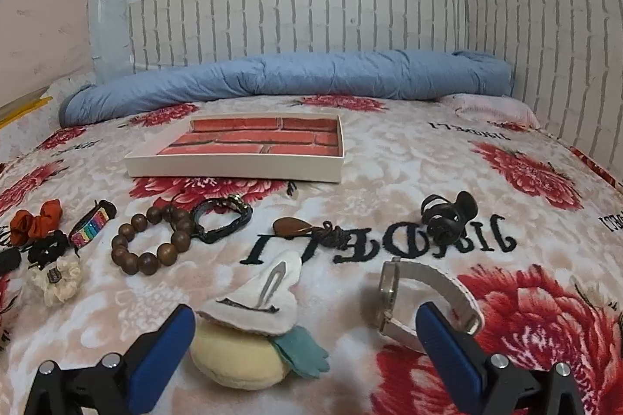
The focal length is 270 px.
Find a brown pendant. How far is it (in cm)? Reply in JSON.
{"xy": [287, 225], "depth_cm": 25.4}
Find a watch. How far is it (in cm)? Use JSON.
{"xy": [468, 317], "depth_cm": 14.2}
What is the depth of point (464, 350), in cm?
6.8
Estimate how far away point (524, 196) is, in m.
0.31
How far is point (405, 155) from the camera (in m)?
0.40
